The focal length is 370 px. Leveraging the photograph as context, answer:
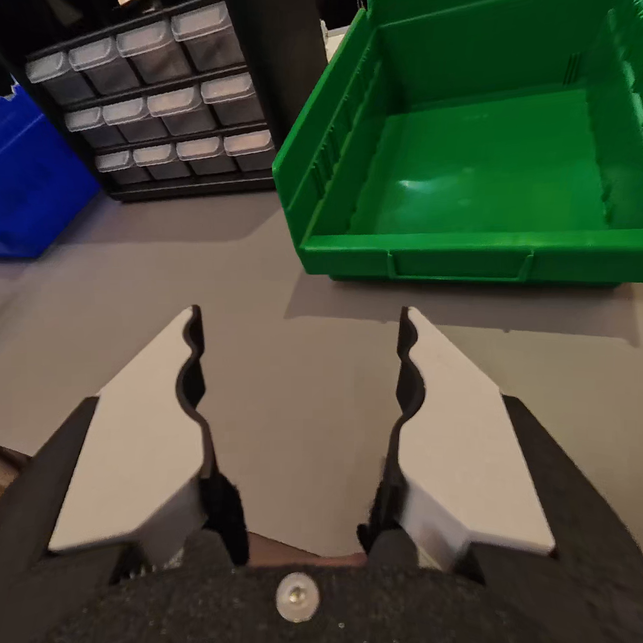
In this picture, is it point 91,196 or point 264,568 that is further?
point 91,196

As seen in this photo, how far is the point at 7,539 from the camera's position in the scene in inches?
2.18

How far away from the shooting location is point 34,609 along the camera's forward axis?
1.86 inches

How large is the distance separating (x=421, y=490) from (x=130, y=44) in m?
0.403

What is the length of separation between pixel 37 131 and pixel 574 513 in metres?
0.578

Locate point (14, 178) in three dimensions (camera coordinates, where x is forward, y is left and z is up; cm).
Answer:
(40.5, 34.2, 15.7)

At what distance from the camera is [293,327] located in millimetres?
278

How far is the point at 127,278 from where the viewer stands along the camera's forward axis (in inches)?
14.63

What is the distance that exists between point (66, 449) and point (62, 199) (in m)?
0.509

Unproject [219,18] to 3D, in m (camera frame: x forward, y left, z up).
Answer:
(0.286, 0.077, 0.223)

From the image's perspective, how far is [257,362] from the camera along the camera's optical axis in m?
0.266

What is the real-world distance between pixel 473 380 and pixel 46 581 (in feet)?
0.311

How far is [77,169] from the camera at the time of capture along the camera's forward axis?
0.479m

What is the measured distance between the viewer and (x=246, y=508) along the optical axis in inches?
7.98

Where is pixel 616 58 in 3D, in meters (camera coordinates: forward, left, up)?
(0.300, -0.221, 0.194)

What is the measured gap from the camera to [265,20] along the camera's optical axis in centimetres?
29.7

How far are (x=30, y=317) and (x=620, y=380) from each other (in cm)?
49.6

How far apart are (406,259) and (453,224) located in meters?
0.092

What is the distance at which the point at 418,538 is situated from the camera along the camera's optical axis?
0.224ft
